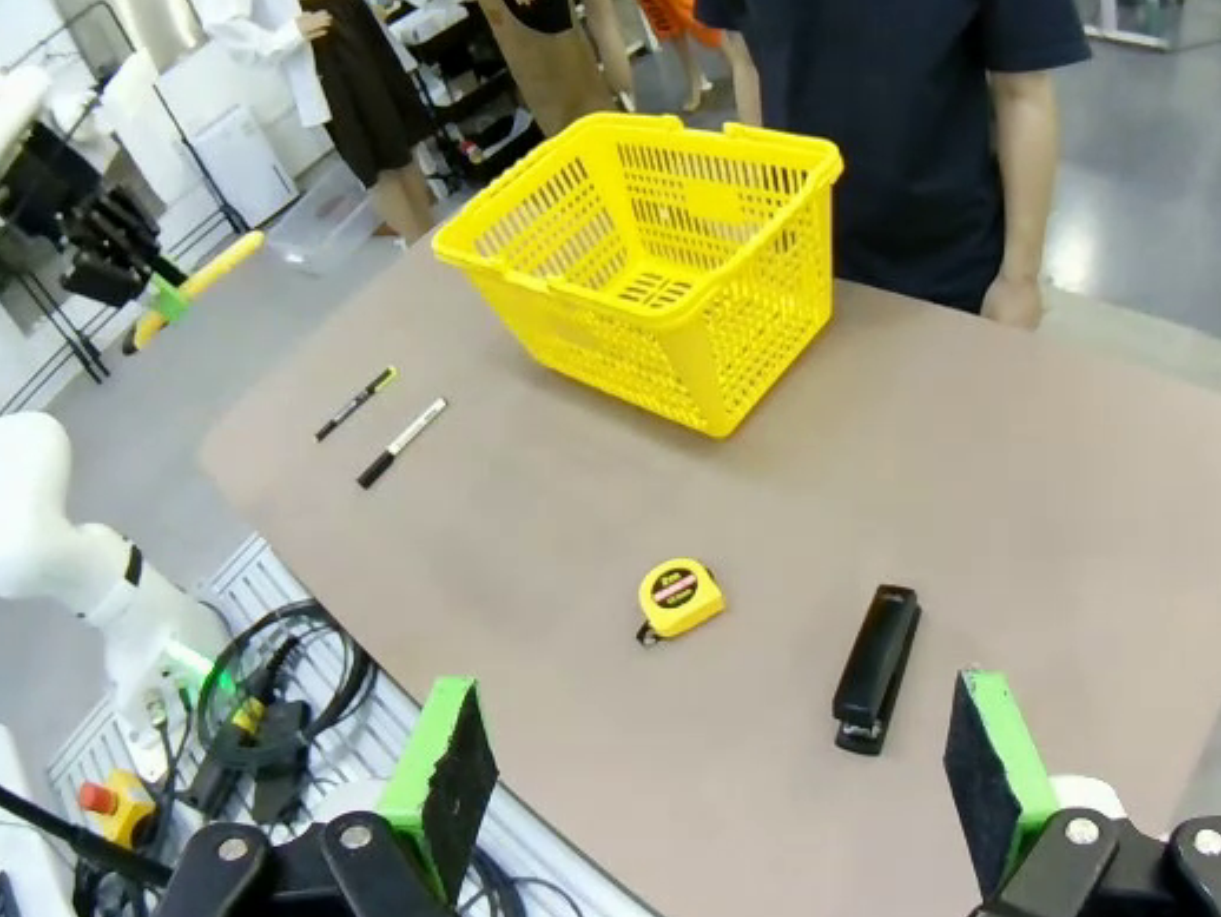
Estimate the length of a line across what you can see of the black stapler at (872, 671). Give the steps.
Physical span ≈ 12.1 cm
Opposite edges: (850, 751), (896, 588)
Apparent span = sqrt((896 - 850)^2 + (751 - 588)^2) = 169 px
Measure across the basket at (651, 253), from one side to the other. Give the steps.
Physical span ≈ 27.6 cm
Opposite edges: (588, 383), (692, 130)
Apparent span = sqrt((692 - 588)^2 + (383 - 130)^2) = 274 px
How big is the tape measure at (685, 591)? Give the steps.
Physical span ≈ 6.1 cm
Opposite edges: (643, 612), (713, 578)
Apparent span = sqrt((713 - 643)^2 + (612 - 578)^2) = 78 px
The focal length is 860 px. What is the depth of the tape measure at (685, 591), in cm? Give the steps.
Distance from the camera = focal length * physical span / apparent span = 860 * 6.1 / 78 = 67.3 cm
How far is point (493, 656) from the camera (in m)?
0.698
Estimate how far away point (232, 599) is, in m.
1.038
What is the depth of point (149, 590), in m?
0.871
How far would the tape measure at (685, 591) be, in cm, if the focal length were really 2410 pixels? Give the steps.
Distance from the camera = focal length * physical span / apparent span = 2410 * 6.1 / 78 = 188.5 cm
